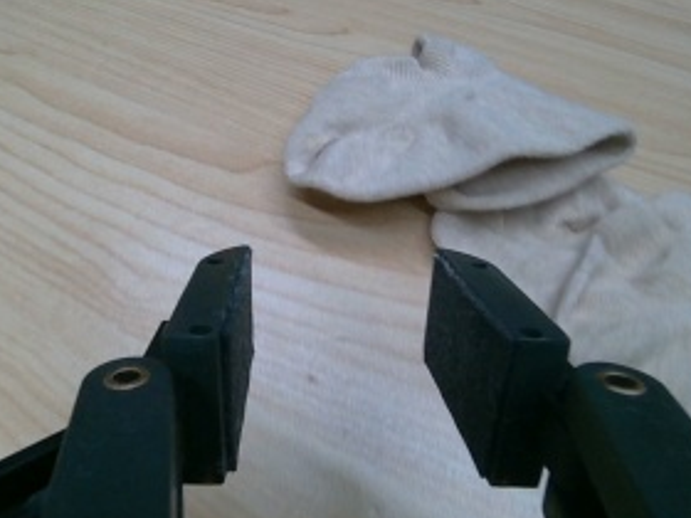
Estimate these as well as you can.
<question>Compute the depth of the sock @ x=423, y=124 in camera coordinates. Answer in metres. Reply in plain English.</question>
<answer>I'd say 0.181 m.</answer>
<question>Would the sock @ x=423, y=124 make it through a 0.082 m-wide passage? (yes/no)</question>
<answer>No</answer>
